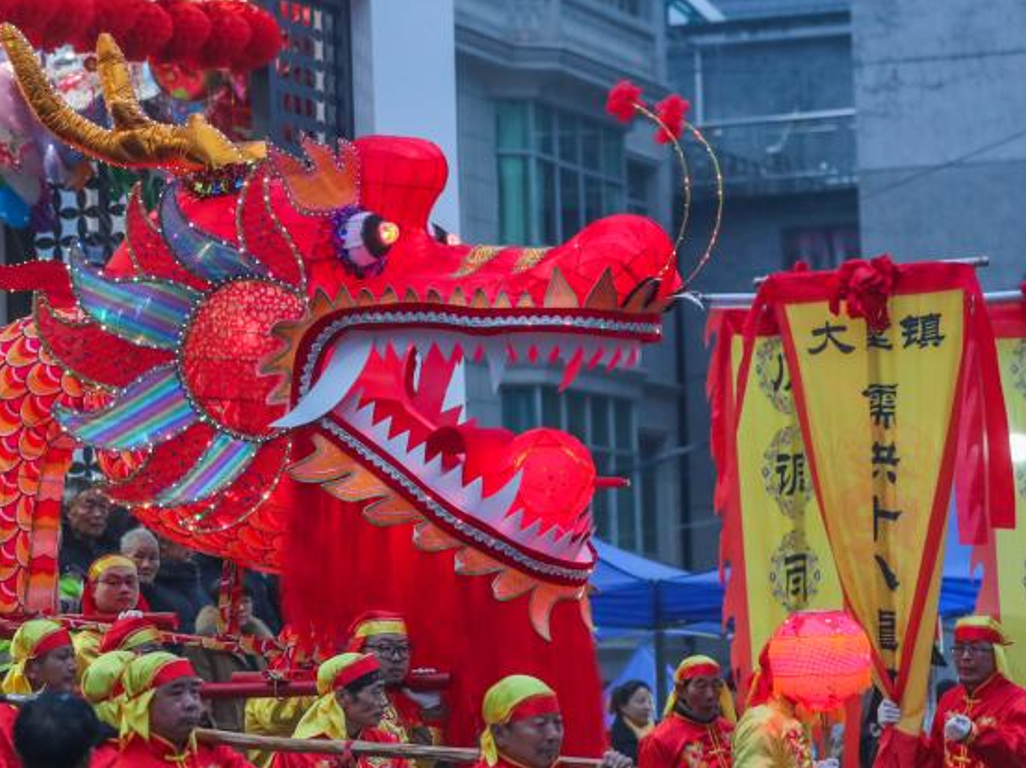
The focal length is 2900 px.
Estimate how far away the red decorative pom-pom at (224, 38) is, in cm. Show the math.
Opposite edges: (226, 1), (226, 67)
Physical span ≈ 31.4 cm
Apparent span = 67 - 1 = 66 px
Distance = focal length * physical span / apparent span = 2900 * 31.4 / 66 = 1379.7 cm
